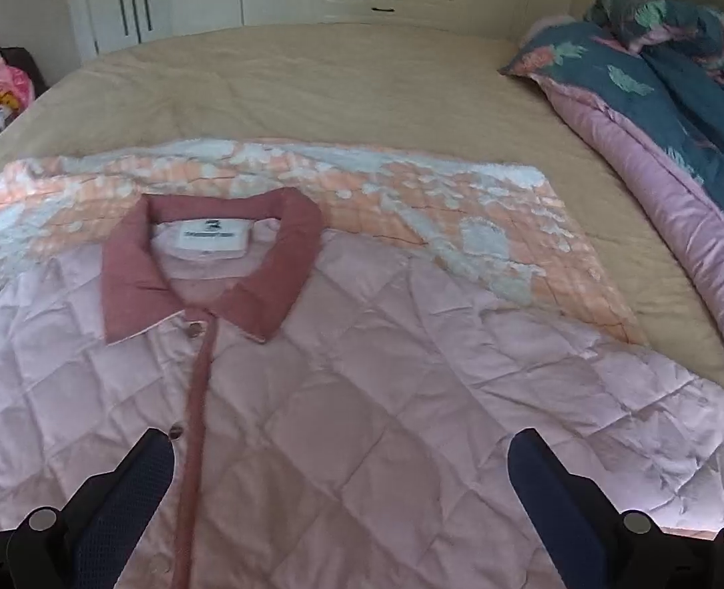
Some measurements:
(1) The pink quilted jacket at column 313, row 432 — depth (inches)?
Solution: 11.0
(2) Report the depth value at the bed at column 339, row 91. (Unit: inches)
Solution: 29.9
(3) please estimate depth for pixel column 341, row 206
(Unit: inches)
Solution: 18.8
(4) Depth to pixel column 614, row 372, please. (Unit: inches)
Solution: 12.2
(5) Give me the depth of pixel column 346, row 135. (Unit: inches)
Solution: 24.5
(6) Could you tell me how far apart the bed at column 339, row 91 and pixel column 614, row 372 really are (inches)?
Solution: 27.7
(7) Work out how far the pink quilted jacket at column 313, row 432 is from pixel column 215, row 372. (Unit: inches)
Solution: 3.7
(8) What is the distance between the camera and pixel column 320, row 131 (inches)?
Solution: 24.7
